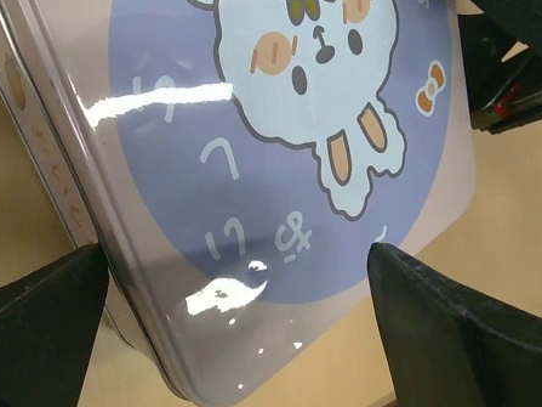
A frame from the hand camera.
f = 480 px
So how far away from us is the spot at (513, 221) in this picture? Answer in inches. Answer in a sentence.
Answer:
In this image, the depth of the spot at (513, 221) is roughly 14.6in.
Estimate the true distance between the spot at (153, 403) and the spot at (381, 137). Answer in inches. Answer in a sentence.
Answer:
The real-world distance between the spot at (153, 403) and the spot at (381, 137) is approximately 6.0in.
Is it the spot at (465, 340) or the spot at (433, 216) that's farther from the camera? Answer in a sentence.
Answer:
When the spot at (465, 340) and the spot at (433, 216) are compared by camera distance, the farther is the spot at (433, 216).
